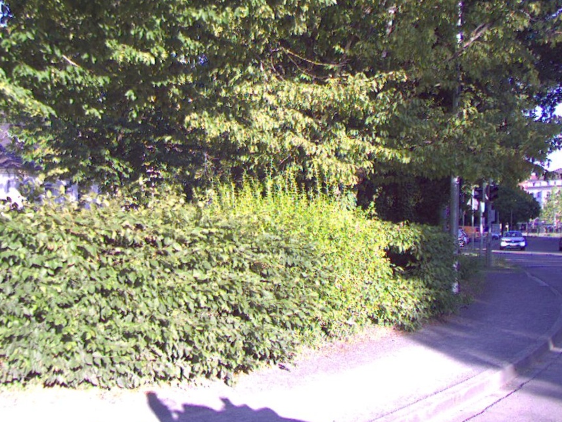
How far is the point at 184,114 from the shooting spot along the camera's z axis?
708 centimetres

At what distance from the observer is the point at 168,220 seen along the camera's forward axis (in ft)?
18.6

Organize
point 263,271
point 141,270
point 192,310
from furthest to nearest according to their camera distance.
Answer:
point 263,271, point 192,310, point 141,270

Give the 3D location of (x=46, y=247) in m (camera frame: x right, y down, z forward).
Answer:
(-1.83, 0.28, 4.89)

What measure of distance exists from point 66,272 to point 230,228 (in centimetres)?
160

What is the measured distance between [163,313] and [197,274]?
448 millimetres

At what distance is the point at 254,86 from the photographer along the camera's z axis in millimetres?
9378

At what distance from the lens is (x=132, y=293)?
514 cm

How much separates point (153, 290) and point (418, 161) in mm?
5970

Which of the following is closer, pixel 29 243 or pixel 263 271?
pixel 29 243

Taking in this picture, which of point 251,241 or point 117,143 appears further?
point 117,143

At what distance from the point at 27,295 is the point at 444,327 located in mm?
6693

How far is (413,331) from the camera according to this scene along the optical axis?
360 inches

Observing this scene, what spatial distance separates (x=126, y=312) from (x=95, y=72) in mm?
1961

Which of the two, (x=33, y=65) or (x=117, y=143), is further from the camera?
(x=117, y=143)

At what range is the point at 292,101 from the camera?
10868 mm

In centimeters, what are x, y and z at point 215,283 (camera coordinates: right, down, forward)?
(-58, 62, 576)

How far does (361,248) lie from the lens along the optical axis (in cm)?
822

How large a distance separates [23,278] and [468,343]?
5855 mm

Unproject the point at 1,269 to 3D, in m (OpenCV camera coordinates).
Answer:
(-2.17, 0.44, 4.81)

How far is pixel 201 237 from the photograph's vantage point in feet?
18.9

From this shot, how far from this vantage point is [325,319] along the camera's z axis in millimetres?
7745

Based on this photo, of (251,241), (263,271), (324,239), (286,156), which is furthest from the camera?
(286,156)
